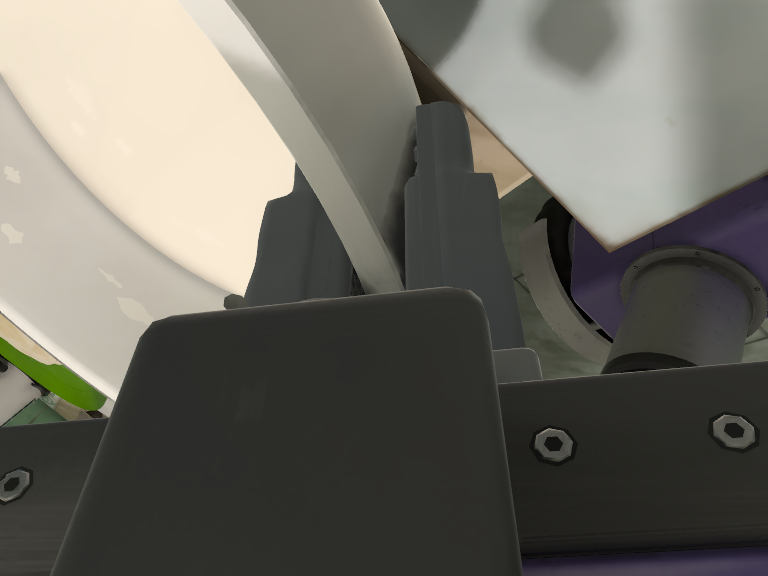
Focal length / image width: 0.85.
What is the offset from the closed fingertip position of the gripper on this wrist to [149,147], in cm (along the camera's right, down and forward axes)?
(-8.3, -1.9, 7.4)

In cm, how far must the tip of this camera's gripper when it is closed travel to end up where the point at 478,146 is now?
40.7

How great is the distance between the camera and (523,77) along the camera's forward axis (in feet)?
0.904

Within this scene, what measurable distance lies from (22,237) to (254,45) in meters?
0.220

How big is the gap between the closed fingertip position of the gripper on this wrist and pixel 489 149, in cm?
40.5

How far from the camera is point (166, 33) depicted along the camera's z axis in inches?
7.31

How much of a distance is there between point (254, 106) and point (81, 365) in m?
0.142

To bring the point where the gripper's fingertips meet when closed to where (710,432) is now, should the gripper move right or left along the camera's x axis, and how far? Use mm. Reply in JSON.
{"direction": "right", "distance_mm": 31}

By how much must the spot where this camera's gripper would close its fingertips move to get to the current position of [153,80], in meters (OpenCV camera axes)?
(-0.073, -0.034, 0.048)

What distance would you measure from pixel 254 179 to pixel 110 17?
0.202ft

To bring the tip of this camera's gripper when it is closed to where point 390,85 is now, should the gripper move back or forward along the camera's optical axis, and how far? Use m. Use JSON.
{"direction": "back", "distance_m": 0.024}

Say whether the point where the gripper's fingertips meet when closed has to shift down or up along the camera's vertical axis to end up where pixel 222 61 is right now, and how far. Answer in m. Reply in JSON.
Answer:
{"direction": "up", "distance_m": 0.033}

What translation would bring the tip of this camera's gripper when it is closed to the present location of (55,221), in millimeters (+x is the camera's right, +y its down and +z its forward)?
(-135, 3, 113)

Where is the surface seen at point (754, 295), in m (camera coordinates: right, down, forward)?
(0.508, 0.010, 0.903)

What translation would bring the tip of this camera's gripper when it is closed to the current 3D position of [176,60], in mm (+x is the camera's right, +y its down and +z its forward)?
(-62, -36, 36)

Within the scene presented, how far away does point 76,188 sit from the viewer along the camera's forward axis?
0.886ft

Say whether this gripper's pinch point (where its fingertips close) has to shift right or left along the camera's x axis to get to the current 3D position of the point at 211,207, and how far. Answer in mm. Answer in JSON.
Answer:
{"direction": "left", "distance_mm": 63}

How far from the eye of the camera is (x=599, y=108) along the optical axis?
0.269 m

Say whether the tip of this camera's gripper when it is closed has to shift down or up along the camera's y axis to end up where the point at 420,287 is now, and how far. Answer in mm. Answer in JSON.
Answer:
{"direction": "down", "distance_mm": 30}

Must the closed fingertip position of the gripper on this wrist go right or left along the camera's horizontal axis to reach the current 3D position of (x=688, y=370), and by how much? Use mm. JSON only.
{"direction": "right", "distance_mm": 32}
